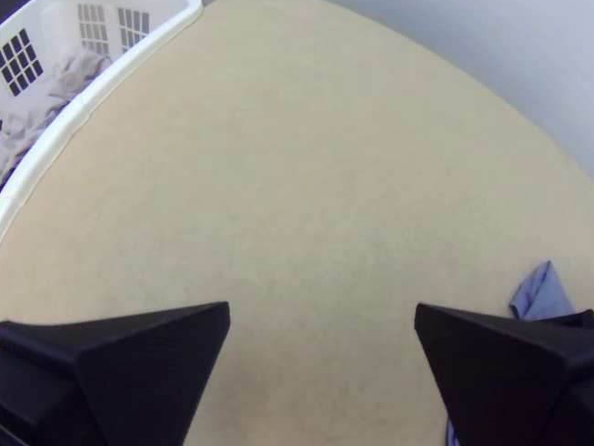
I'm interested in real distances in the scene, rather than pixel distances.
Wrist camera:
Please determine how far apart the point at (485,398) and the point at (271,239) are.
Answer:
Roughly 179 mm.
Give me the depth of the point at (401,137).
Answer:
Roughly 293 mm.
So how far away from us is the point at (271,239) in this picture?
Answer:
Roughly 222 mm.
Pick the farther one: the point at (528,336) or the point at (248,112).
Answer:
The point at (248,112).
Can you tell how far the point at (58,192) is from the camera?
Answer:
Roughly 200 mm.
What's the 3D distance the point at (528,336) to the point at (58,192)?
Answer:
Roughly 290 mm.
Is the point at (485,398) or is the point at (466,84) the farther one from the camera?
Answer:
The point at (466,84).
